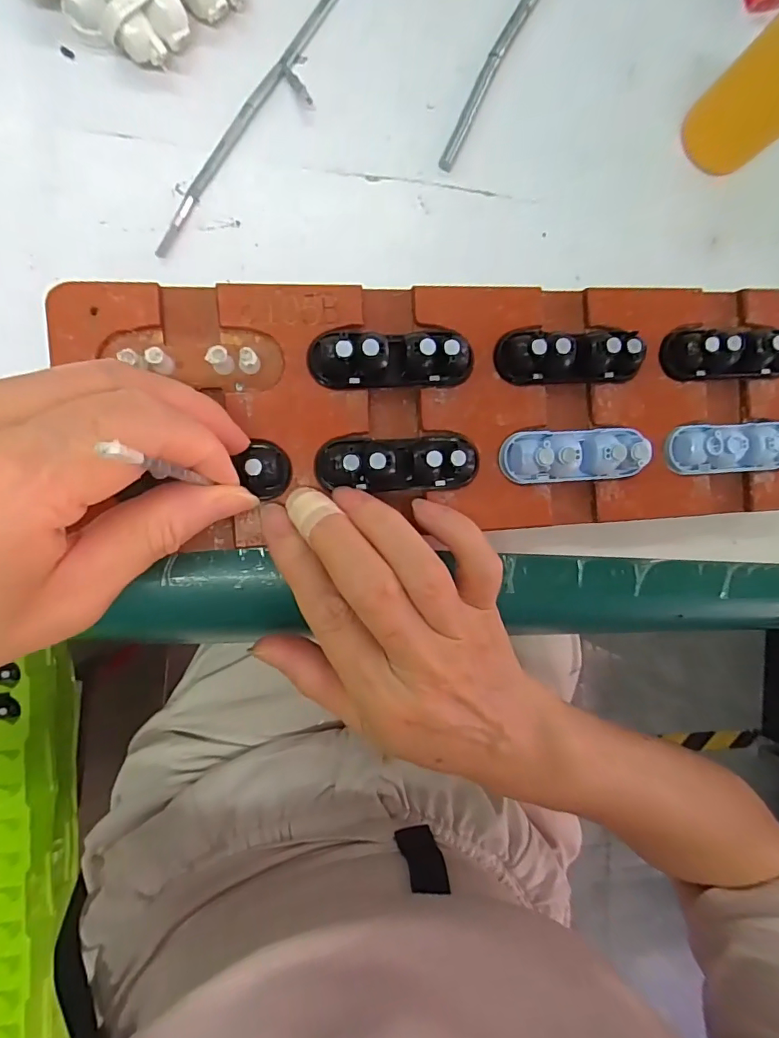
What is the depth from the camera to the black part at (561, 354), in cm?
19.8
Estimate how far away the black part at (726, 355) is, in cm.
20.9
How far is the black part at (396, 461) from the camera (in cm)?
18.9
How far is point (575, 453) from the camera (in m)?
0.193
